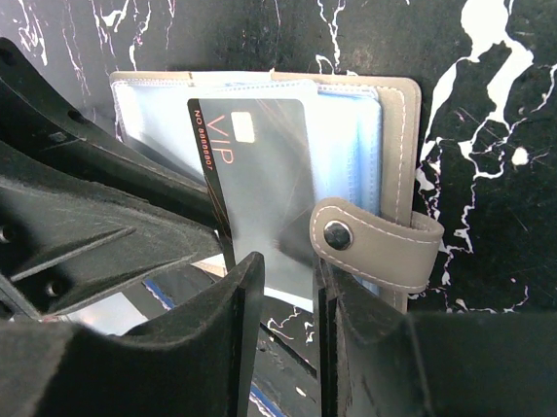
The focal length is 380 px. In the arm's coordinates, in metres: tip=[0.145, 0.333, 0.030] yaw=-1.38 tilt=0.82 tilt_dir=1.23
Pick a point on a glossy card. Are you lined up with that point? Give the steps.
Glossy card: pixel (260, 172)
Spot straight below the gripper: (299, 251)
Error right in the image ~ -0.017 m
Error up in the image ~ 0.030 m
Image right, in the arm's axes = (cos(yaw), sin(yaw)) = (cos(-1.38), sin(-1.38)) = (0.190, -0.982)
Image up, in the arm's axes = (-sin(yaw), cos(yaw)) = (0.982, 0.190)
Move = error right * image right + error up * image up = -0.017 * (0.190, -0.982) + 0.030 * (0.982, 0.190) = (0.026, 0.022) m
Goal = tip + move = (0.145, 0.333) + (0.026, 0.022) = (0.171, 0.355) m
Distance to move = sqrt(0.026**2 + 0.022**2) = 0.034 m
Lined up (within 0.02 m)? 0.034 >= 0.02, so no
